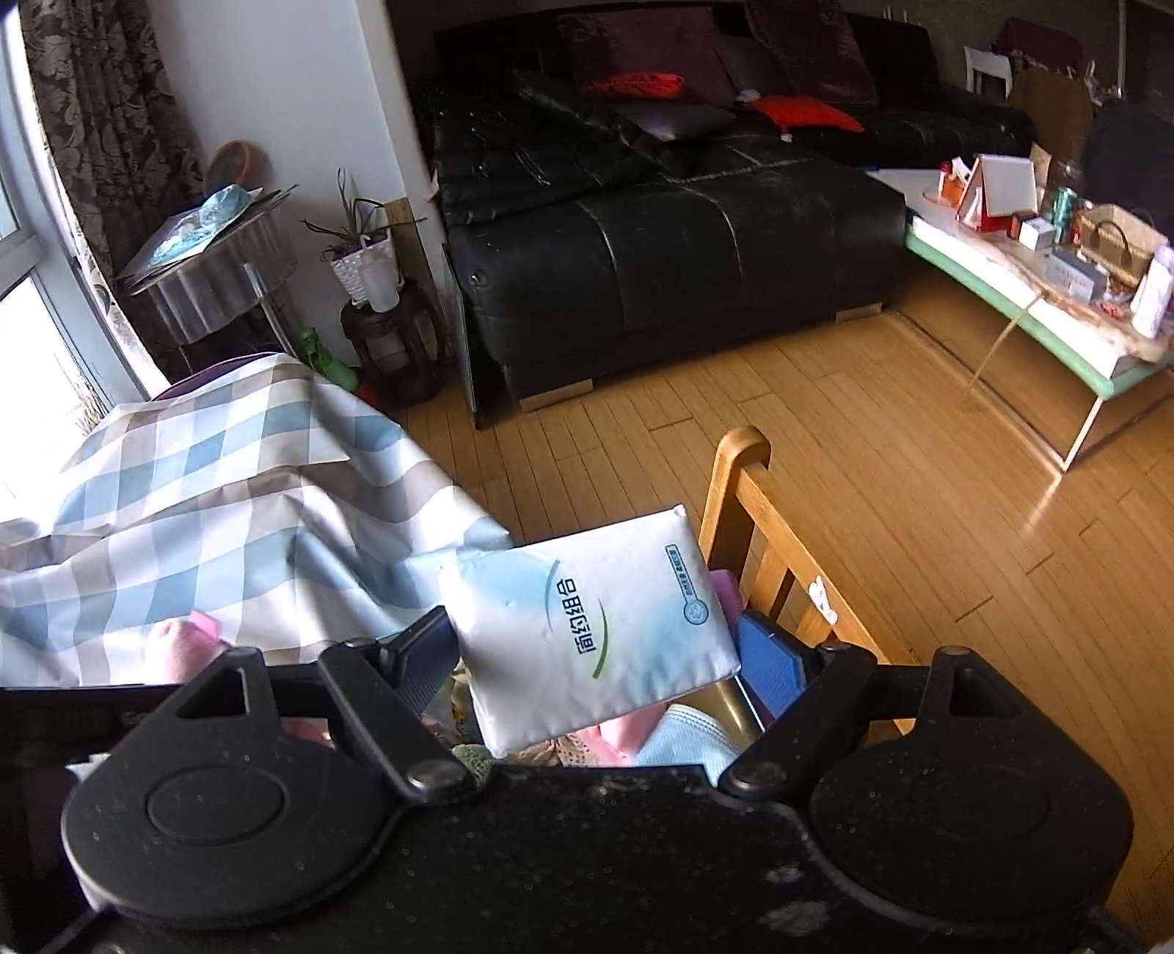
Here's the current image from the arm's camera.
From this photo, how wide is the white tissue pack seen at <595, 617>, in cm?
6.2cm
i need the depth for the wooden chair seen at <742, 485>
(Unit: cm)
32.5cm
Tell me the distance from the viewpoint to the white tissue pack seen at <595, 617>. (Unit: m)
0.124m
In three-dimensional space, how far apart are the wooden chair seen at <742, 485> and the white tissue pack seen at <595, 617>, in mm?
222mm
